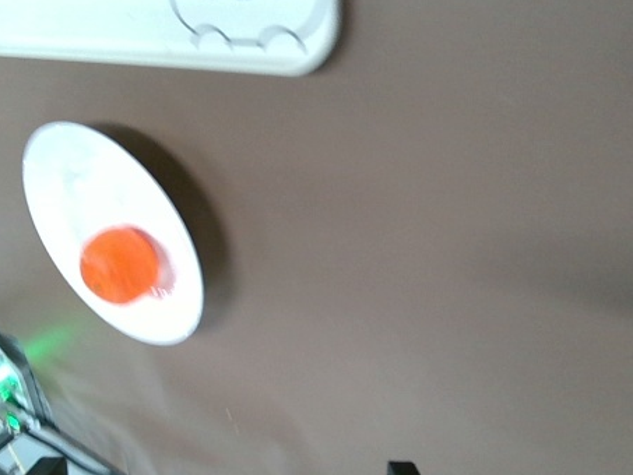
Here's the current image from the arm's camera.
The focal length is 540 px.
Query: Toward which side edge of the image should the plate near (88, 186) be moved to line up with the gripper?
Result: Right
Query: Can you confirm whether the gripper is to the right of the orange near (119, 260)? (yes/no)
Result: Yes
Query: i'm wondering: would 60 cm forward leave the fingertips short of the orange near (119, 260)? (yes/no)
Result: No
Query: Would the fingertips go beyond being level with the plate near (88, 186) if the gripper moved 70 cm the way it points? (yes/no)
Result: Yes
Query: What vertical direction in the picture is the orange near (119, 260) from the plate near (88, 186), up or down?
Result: Down
